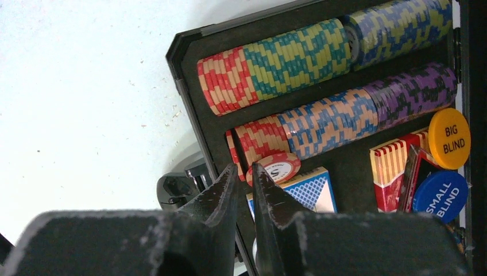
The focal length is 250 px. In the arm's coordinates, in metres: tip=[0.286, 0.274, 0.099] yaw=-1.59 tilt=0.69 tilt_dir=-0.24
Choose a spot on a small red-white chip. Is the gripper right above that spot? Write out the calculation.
Small red-white chip: pixel (281, 164)
Going straight down, the gripper lands at: (240, 158)
Offset right in the picture: about 0.027 m
Offset up in the picture: about -0.003 m
Picture right, in the arm's axes = (cos(yaw), sin(yaw)) = (cos(-1.59), sin(-1.59)) = (-0.019, -1.000)
Picture up, in the arm's axes = (-sin(yaw), cos(yaw)) = (1.000, -0.019)
Move = offset right * picture right + offset up * picture up = 0.027 * (-0.019, -1.000) + (-0.003) * (1.000, -0.019) = (-0.004, -0.027) m
Goal = tip + move = (0.286, 0.274) + (-0.004, -0.027) = (0.282, 0.247) m
Length of the move = sqrt((-0.004)^2 + (-0.027)^2) = 0.027 m
Lined up (within 0.02 m)? 0.027 >= 0.02, so no
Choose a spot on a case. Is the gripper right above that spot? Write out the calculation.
Case: pixel (198, 43)
Going straight down, the gripper lands at: (240, 158)
Offset right in the picture: about -0.024 m
Offset up in the picture: about 0.075 m
Picture right, in the arm's axes = (cos(yaw), sin(yaw)) = (cos(-1.59), sin(-1.59)) = (-0.019, -1.000)
Picture up, in the arm's axes = (-sin(yaw), cos(yaw)) = (1.000, -0.019)
Move = offset right * picture right + offset up * picture up = -0.024 * (-0.019, -1.000) + 0.075 * (1.000, -0.019) = (0.075, 0.023) m
Goal = tip + move = (0.286, 0.274) + (0.075, 0.023) = (0.361, 0.297) m
Length of the move = sqrt(0.075^2 + 0.023^2) = 0.078 m
Lined up (within 0.02 m)? 0.078 >= 0.02, so no
